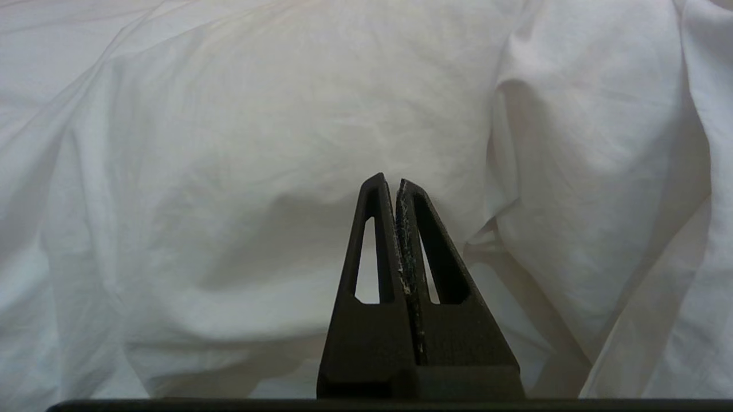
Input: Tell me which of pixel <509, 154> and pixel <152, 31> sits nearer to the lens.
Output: That's pixel <509, 154>.
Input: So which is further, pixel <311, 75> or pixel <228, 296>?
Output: Pixel <228, 296> is the more distant one.
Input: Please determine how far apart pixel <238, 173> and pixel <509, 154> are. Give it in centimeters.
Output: It comes to 12.5 cm.
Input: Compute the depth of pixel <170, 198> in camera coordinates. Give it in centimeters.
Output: I'd say 18.0 cm.
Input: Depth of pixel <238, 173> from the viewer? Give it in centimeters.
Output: 17.0 cm or so.
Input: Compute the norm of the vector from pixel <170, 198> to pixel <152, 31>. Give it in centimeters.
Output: The distance is about 13.6 cm.
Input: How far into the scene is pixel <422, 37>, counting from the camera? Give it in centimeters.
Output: The camera is 15.5 cm from pixel <422, 37>.
